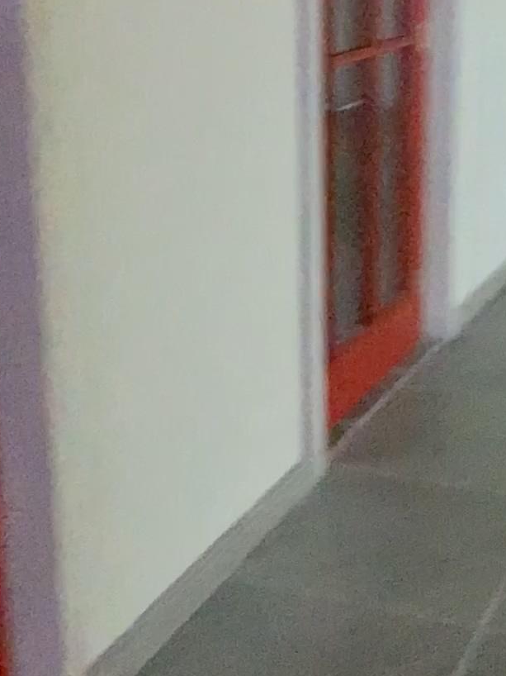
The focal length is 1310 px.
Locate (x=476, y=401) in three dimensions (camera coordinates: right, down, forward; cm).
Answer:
(72, 20, 421)

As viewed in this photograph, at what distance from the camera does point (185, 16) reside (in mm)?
2801

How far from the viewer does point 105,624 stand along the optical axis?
2792mm

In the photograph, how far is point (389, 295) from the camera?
14.7 ft

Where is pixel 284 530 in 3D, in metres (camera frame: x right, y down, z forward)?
(0.08, 0.49, 3.39)

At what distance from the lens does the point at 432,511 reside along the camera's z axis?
3465 mm

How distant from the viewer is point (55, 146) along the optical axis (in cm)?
240

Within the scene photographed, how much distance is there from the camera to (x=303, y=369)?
3.66 metres

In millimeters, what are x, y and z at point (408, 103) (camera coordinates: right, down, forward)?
(526, -797, 4409)

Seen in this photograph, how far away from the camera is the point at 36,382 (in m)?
2.40

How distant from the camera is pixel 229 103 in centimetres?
306

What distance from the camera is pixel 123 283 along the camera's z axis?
2.70m
